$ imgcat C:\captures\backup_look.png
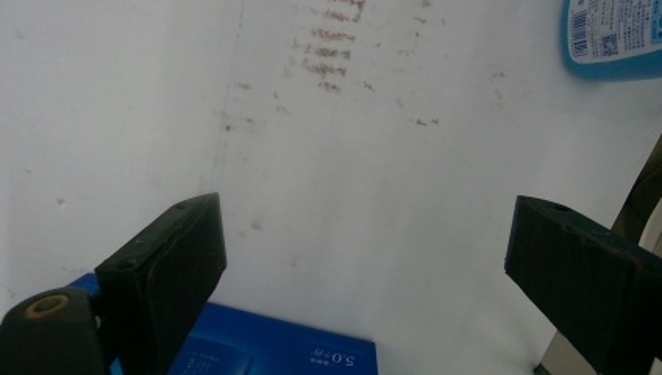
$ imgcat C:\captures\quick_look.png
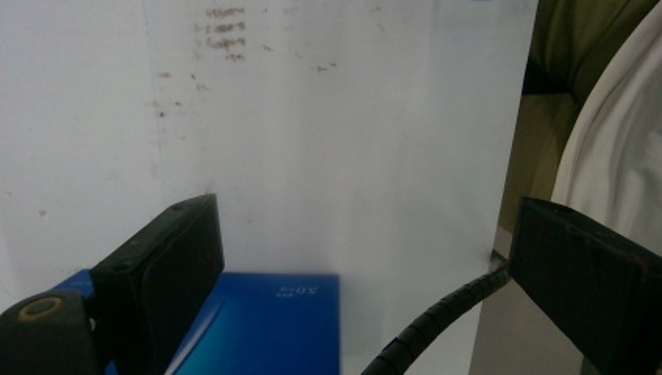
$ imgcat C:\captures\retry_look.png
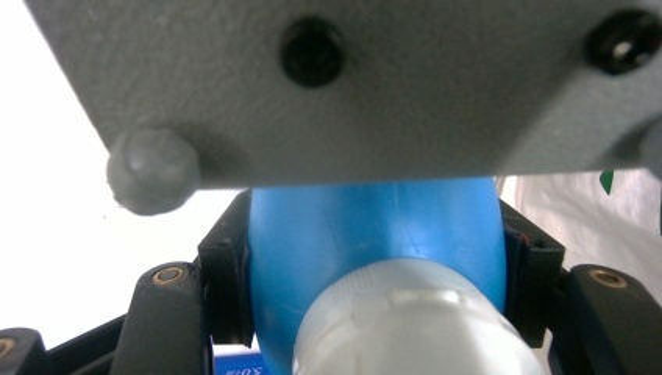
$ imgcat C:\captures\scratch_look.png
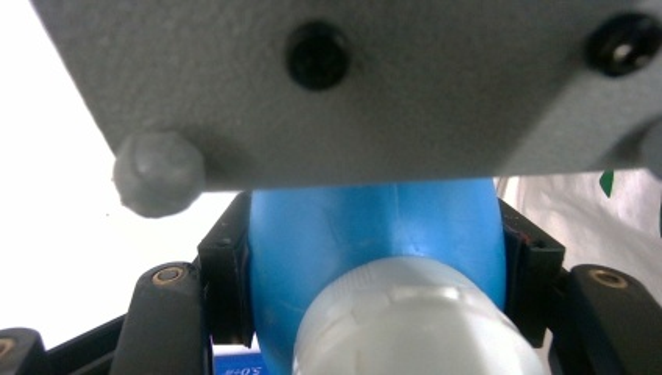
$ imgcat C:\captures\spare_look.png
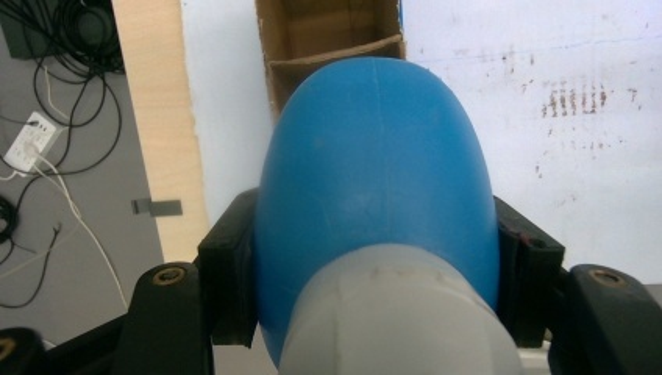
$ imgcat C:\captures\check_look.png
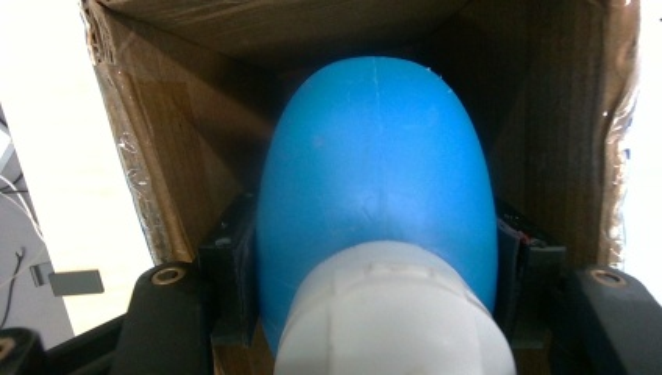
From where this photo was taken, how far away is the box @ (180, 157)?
8.6 centimetres
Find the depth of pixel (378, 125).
6.7 centimetres
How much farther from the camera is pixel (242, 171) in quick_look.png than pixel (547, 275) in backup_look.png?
21.5 centimetres
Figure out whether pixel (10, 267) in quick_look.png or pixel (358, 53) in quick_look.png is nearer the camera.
pixel (358, 53) in quick_look.png
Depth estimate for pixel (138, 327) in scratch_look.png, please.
5.6 centimetres
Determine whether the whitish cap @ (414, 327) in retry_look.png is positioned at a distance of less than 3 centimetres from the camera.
no
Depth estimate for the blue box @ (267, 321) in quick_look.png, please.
25.1 centimetres
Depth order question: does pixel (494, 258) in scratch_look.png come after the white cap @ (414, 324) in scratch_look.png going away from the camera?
yes
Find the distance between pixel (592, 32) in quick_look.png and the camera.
35.2 centimetres
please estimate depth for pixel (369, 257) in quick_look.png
31.3 centimetres
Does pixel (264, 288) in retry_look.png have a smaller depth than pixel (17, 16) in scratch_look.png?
yes
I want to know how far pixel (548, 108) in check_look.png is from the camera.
8.2 centimetres
